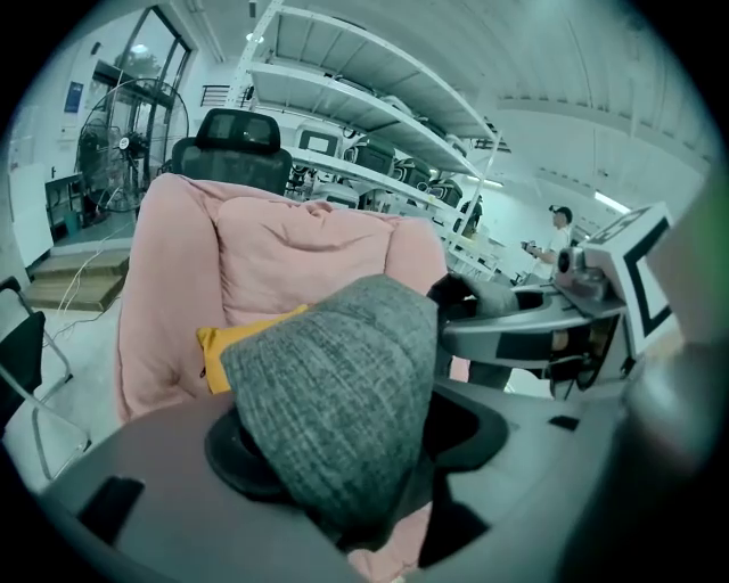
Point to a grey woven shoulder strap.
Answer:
[342, 386]

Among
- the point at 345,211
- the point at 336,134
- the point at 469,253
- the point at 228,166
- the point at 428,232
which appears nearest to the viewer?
the point at 345,211

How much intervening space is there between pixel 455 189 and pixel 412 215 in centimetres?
46.4

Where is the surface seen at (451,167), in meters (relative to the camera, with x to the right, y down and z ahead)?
(0.842, -1.190, 1.346)

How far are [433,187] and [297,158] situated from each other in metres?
1.170

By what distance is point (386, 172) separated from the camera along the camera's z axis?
1079 mm

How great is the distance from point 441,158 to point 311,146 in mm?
1105

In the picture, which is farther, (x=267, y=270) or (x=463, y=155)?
(x=463, y=155)

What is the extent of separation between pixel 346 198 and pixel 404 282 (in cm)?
94.9

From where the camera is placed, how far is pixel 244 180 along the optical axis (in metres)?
0.570

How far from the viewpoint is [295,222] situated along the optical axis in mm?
286

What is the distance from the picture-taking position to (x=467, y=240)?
6.578ft

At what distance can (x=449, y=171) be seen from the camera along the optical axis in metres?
1.472

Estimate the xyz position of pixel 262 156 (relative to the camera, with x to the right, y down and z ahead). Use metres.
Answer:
(-0.446, -0.592, 0.576)

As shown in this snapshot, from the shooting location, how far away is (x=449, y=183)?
1.282 meters

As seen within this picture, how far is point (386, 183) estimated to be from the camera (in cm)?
101.3

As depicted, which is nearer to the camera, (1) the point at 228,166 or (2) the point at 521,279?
(1) the point at 228,166

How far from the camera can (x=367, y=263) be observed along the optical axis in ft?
1.258
